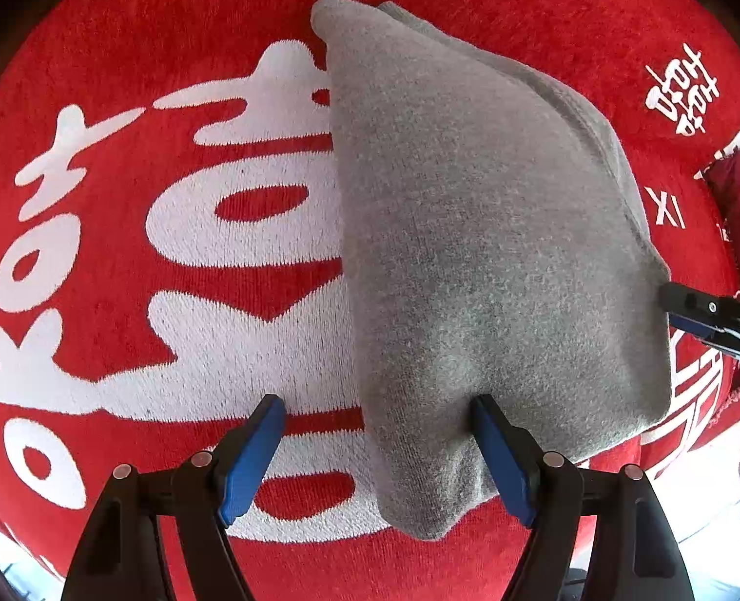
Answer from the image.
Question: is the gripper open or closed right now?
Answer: It's open, with a wide gap between the two fingers.

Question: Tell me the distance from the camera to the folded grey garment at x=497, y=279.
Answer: 11.6 cm

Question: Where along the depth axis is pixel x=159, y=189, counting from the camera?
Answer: 13.0 cm

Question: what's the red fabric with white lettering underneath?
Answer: It's under the grey cloth.

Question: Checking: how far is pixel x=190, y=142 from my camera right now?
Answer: 14.1 cm

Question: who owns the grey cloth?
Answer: Can't tell who owns it from a photo.

